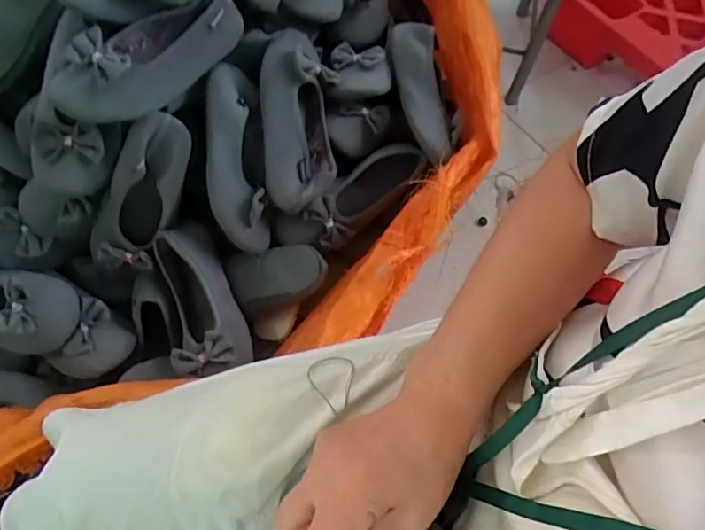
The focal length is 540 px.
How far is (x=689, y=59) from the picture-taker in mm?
271

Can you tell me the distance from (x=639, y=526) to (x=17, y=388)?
0.729 metres

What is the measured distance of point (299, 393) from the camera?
1.286 ft

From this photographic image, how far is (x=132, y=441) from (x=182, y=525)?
6.5cm

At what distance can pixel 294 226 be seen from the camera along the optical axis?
713 millimetres

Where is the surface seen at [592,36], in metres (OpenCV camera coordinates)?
(0.541, -0.513, 1.199)

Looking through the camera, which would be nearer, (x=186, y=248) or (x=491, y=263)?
(x=491, y=263)

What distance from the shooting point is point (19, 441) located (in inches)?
22.47

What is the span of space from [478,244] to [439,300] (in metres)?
0.129

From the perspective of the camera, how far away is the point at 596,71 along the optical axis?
1.255 metres

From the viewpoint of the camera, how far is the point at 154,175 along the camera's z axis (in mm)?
654

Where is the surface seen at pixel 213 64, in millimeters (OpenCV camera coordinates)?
(-179, -260, 695)

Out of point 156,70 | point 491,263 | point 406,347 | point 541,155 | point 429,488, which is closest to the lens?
point 429,488

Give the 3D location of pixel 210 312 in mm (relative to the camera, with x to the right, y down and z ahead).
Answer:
(-176, 59, 667)

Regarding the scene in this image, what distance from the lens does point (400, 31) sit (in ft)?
2.497

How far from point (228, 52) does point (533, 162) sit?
2.237 feet

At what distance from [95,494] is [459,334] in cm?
26.1

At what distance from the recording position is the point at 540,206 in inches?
14.26

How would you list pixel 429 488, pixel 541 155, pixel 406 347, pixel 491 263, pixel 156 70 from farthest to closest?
pixel 541 155
pixel 156 70
pixel 406 347
pixel 491 263
pixel 429 488

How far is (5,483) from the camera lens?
0.567m

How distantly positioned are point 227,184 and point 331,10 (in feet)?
1.075

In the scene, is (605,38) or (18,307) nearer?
(18,307)

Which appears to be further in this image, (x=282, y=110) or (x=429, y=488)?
(x=282, y=110)
